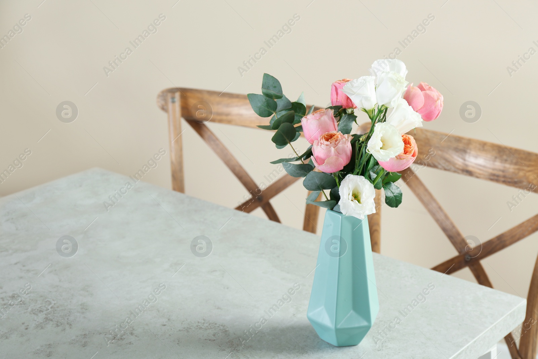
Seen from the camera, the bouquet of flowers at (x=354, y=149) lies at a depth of 1104 millimetres.
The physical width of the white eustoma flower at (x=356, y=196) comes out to 67 millimetres.
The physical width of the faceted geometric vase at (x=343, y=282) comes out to 95 millimetres.
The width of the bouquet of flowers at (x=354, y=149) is 250 millimetres.
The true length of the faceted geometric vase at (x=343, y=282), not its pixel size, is 205 millimetres.
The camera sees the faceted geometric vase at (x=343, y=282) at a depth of 1164 millimetres.
